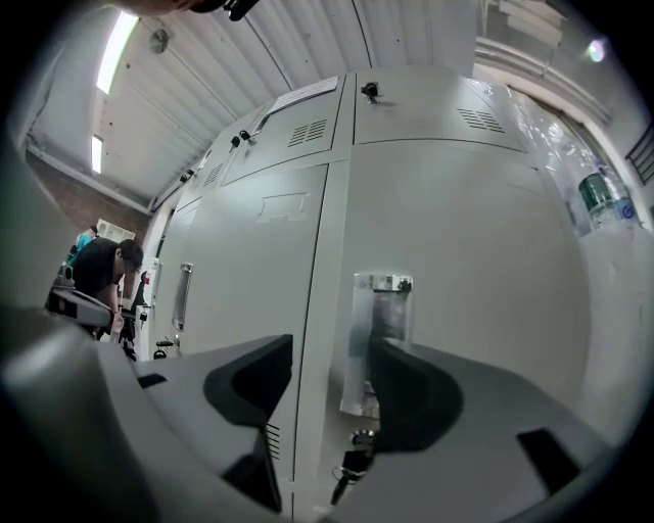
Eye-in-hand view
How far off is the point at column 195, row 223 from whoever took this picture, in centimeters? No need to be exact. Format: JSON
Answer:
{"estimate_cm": 26}
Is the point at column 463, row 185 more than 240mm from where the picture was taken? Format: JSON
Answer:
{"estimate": false}
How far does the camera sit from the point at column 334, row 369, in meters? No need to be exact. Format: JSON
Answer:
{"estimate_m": 0.11}
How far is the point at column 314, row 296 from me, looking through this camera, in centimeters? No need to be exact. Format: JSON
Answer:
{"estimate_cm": 14}
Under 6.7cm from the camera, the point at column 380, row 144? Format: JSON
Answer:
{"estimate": false}
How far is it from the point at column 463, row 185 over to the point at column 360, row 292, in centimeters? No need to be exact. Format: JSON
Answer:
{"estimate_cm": 15}
